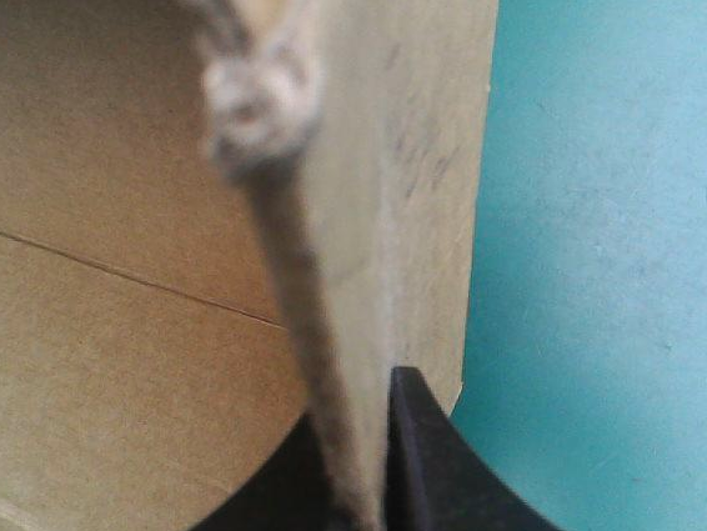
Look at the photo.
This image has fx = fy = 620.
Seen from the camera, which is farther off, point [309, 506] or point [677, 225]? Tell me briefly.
Looks like point [677, 225].
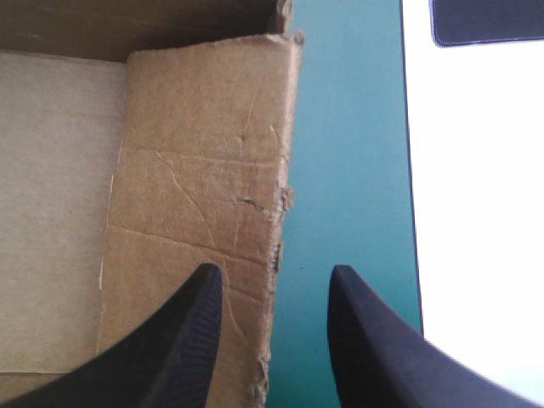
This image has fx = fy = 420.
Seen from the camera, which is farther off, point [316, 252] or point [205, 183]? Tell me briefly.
Looks like point [316, 252].
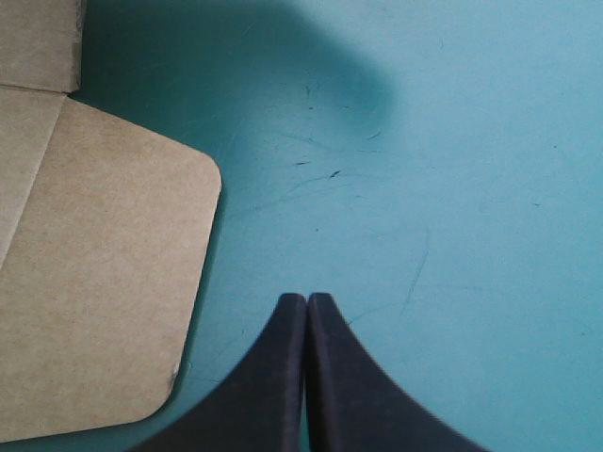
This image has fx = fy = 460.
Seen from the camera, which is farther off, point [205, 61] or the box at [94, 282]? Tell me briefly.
Looks like point [205, 61].
